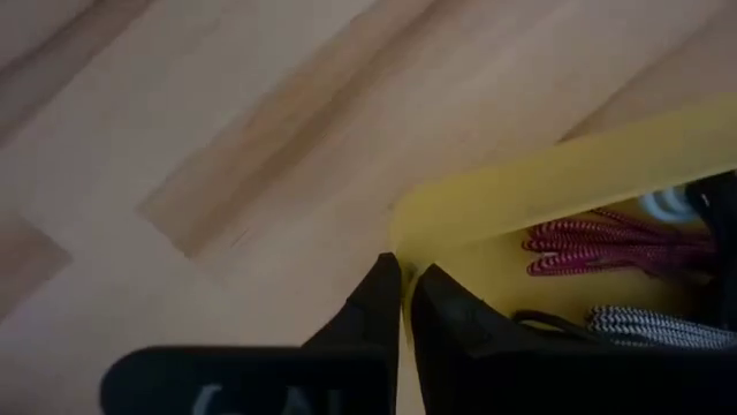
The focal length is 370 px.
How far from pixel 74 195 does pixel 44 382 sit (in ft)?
0.27

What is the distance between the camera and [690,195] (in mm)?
164

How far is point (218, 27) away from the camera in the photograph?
0.13m

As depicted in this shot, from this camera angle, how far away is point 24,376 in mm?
152

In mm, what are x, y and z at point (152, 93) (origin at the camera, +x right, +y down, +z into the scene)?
(-78, -42, 132)

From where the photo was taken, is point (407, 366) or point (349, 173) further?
point (407, 366)

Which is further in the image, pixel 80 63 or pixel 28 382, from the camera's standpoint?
pixel 28 382

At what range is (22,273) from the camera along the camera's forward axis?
0.462 feet

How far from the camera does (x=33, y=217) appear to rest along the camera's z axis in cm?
13.6

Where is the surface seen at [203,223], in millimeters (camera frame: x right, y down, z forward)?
(-67, 5, 149)

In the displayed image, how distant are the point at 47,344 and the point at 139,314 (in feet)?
0.12

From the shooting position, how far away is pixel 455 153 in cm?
16.1

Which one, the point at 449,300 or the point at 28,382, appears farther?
the point at 28,382

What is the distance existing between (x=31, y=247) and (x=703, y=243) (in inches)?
11.30

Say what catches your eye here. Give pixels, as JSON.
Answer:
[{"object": "thin yellow wall", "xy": [518, 190]}]

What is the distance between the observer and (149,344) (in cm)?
15.8

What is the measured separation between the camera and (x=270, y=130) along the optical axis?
0.471 feet

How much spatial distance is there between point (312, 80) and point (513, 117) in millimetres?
87
